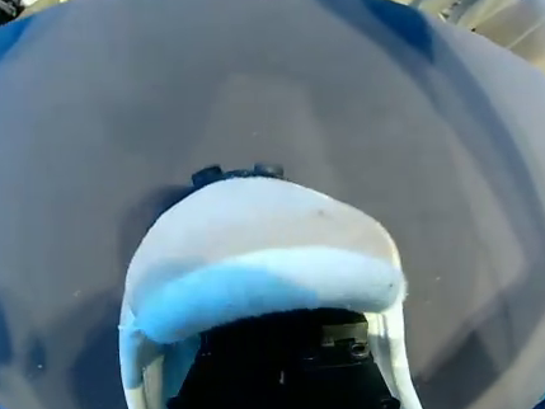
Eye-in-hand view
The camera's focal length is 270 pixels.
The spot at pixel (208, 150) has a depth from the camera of 15 cm.
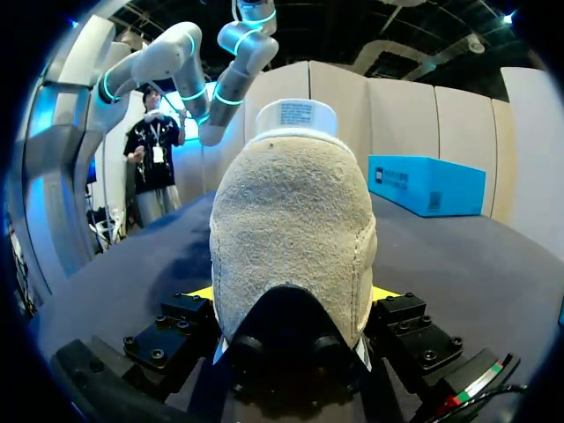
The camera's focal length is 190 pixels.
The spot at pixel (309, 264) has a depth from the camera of 6 cm.
